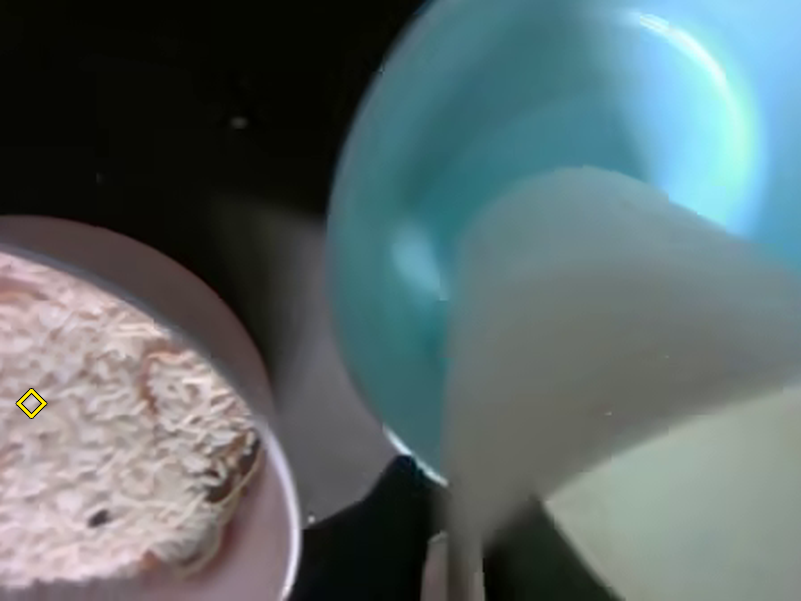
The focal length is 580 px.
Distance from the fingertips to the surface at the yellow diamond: 9.7 cm.
